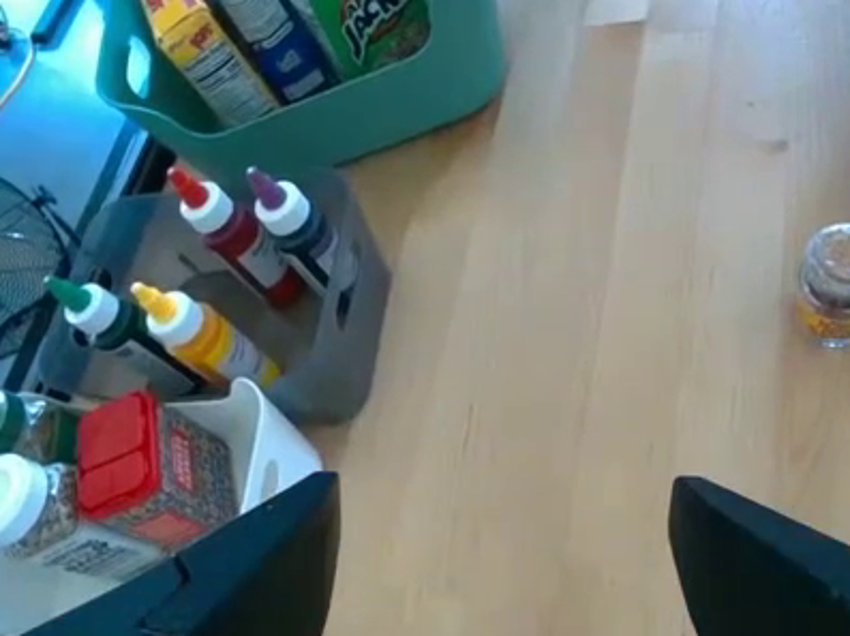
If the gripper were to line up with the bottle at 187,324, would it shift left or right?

Left.

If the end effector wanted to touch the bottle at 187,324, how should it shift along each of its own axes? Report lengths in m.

Left by 0.148 m / down by 0.043 m / forward by 0.268 m.

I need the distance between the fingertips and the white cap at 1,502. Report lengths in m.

0.319 m.

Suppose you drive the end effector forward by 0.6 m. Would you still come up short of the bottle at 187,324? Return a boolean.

False

